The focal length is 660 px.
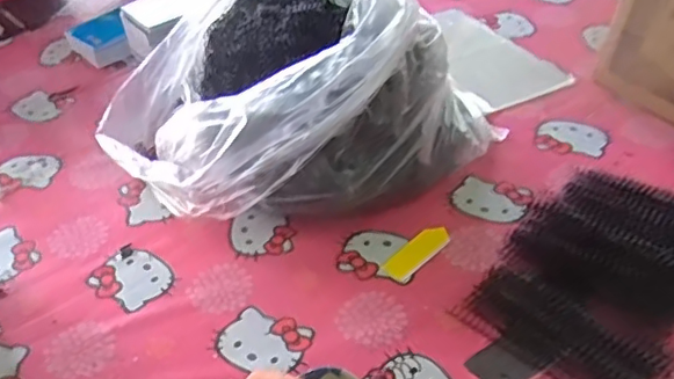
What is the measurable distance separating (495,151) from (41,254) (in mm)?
548

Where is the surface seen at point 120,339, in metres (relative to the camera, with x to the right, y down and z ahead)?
(-0.206, 0.142, 0.599)

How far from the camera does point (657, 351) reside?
2.015ft

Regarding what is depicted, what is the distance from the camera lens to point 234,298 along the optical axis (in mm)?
642

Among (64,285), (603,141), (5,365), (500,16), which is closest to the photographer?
(5,365)

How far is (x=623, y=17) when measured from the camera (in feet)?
3.073

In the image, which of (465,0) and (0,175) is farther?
(465,0)

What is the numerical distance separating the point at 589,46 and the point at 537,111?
23.4cm

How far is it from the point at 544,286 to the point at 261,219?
0.966ft

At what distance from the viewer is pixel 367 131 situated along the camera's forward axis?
2.221 ft

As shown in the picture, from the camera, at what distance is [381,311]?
2.107 feet

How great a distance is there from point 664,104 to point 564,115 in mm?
113

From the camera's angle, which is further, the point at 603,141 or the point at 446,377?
the point at 603,141

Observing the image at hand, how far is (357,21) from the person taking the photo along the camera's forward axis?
0.674 meters

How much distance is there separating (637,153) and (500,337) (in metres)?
0.345

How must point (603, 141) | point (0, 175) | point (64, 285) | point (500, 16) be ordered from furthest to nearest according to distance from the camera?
1. point (500, 16)
2. point (603, 141)
3. point (0, 175)
4. point (64, 285)

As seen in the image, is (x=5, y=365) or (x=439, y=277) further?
(x=439, y=277)

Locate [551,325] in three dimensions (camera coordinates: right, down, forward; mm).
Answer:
(187, 122, 616)

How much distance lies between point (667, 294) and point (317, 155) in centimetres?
34.7

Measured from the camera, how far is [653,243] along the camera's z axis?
0.677m

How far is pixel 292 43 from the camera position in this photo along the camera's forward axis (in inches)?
26.40

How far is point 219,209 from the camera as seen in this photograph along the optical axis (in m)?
0.671

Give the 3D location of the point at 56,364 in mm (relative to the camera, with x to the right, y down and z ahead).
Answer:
(-259, 161, 572)
